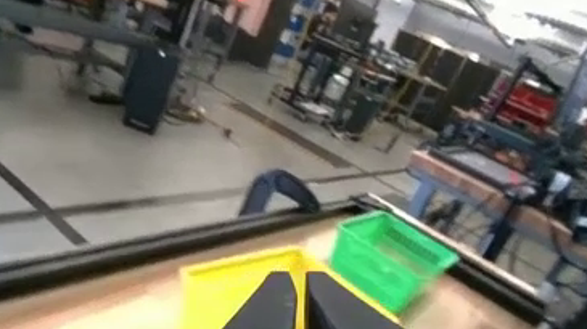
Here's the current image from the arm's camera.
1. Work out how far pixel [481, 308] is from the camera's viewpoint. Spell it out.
Sixty-eight centimetres.
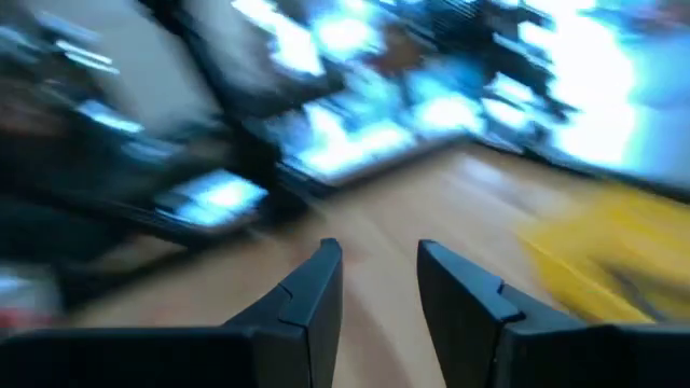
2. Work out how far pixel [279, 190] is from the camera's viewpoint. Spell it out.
Fifty-eight centimetres.
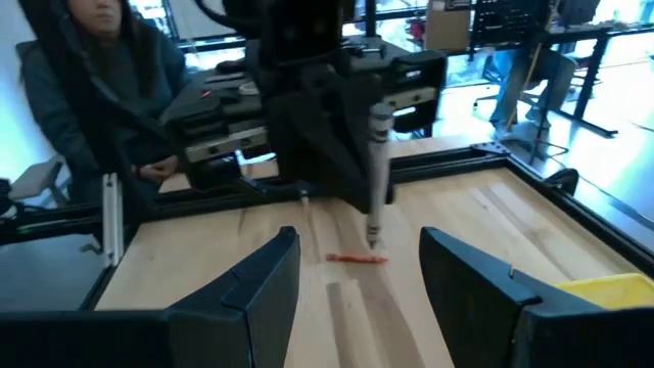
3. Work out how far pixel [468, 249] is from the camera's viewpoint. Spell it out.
Nine centimetres.
